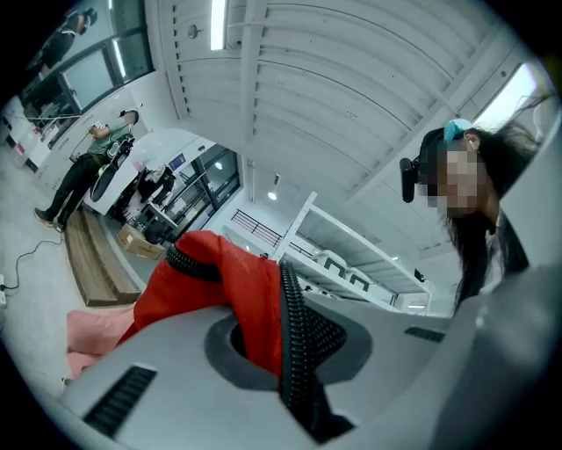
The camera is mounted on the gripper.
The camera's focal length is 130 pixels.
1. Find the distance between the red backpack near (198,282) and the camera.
0.3 feet
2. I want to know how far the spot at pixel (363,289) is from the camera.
3.3 feet
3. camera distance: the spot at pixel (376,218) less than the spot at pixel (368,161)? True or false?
False
